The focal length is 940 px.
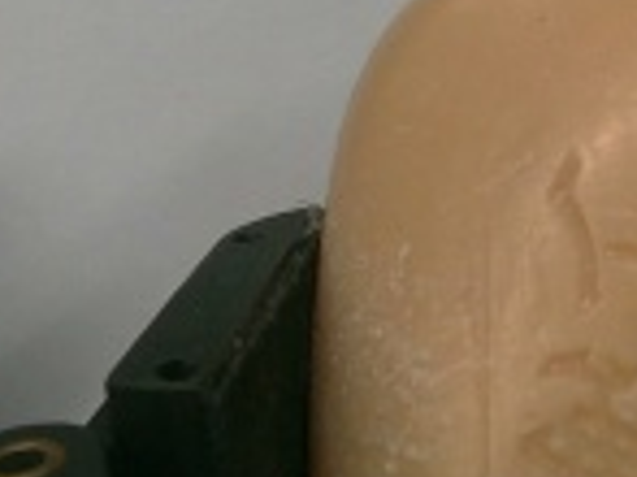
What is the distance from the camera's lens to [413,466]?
7.3cm

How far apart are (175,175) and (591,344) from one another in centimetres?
14.2

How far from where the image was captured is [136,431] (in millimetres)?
71

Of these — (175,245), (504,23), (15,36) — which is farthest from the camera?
(15,36)

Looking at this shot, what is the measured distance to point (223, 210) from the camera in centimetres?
19.6

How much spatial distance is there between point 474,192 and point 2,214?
148 millimetres

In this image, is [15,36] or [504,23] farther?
[15,36]

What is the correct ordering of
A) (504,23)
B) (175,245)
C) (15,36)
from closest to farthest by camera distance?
(504,23) → (175,245) → (15,36)

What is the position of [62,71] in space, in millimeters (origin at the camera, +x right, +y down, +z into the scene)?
(-54, -36, 218)

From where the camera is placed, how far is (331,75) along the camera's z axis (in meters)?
0.205

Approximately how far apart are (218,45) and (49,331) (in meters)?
0.070

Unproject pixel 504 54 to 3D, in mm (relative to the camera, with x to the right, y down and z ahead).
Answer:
(17, -17, 82)

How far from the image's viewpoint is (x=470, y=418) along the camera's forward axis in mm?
72

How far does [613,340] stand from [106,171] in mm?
151

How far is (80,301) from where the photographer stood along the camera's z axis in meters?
0.193

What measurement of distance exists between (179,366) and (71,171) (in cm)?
14.1

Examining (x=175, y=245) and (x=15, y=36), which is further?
(x=15, y=36)

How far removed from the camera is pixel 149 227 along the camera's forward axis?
0.648 ft

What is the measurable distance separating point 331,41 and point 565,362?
14.9cm

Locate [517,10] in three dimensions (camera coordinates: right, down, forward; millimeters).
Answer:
(18, -21, 84)

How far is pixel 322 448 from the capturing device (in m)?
0.082

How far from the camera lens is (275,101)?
205 mm
